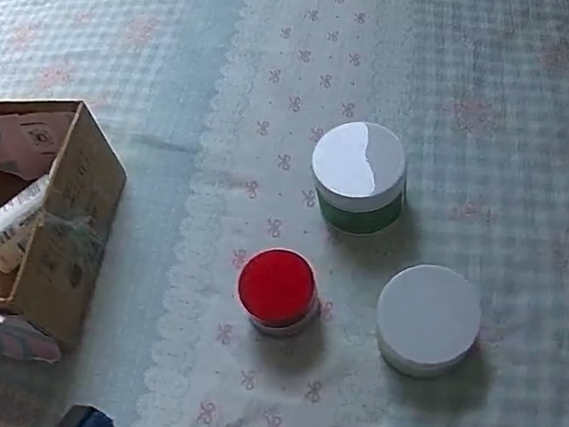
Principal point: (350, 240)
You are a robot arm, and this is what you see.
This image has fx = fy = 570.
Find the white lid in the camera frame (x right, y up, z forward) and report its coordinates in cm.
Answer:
[0.3, 5.4, 39.7]
